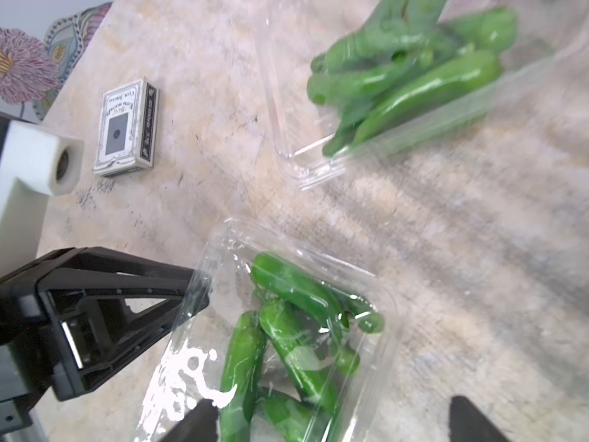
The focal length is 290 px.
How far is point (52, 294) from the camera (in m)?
0.154
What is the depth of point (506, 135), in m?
0.198
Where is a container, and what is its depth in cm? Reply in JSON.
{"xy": [189, 373], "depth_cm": 25.3}
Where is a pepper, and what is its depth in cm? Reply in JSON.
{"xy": [471, 70], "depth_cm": 16.2}
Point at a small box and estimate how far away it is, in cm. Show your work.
Location: (130, 103)
Opposite edges: (122, 172), (130, 83)
Span in the image = sqrt((130 - 122)^2 + (172 - 83)^2) = 89 px
Physical span ≈ 9.1 cm
Depth = focal length * physical span / span in the image = 290 * 9.1 / 89 = 29.7 cm
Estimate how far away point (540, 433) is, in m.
0.167
